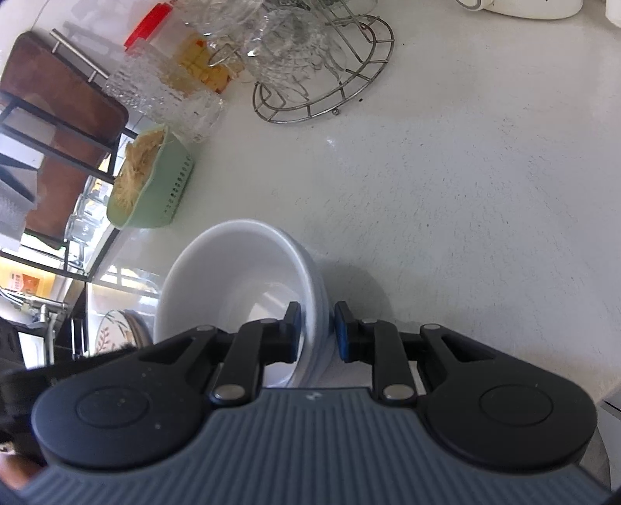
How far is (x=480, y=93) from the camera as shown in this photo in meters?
0.163

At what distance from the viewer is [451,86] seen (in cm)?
17.7

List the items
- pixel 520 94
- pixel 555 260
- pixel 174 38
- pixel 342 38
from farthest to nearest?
pixel 174 38 > pixel 342 38 > pixel 520 94 > pixel 555 260

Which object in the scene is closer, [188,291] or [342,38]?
[188,291]

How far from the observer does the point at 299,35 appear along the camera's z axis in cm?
16.0

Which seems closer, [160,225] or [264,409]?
[264,409]

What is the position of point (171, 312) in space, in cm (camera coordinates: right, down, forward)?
(-8.7, 4.6, 15.5)

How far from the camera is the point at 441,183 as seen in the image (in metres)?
0.166

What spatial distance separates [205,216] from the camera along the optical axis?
286 millimetres

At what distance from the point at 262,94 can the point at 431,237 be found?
0.248 metres

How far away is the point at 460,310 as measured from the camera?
0.140 metres

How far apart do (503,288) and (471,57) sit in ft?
0.596

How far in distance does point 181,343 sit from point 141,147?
0.256 metres

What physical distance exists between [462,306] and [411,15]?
0.281m

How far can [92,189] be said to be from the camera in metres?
0.384

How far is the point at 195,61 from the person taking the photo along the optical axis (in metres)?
0.310

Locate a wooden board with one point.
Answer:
(68, 87)

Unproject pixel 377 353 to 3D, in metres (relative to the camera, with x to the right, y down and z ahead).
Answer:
(0.018, 0.032, 0.073)
